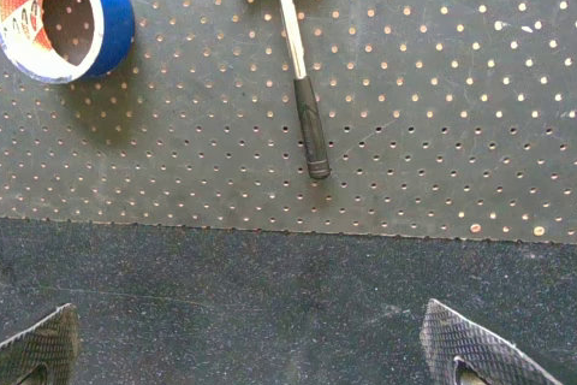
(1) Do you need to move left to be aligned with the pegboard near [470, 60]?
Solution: No.
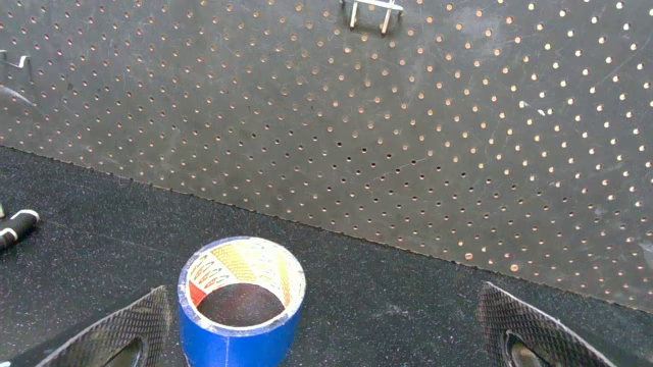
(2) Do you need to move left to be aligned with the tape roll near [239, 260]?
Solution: Yes.
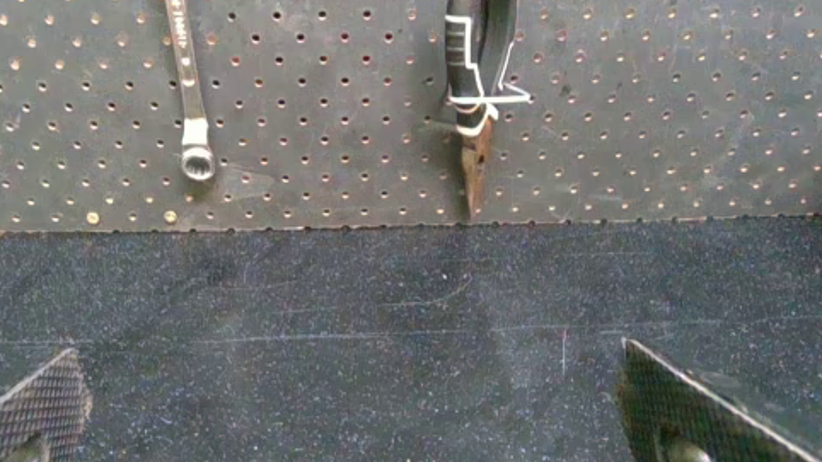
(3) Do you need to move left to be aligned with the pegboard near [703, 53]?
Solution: No.
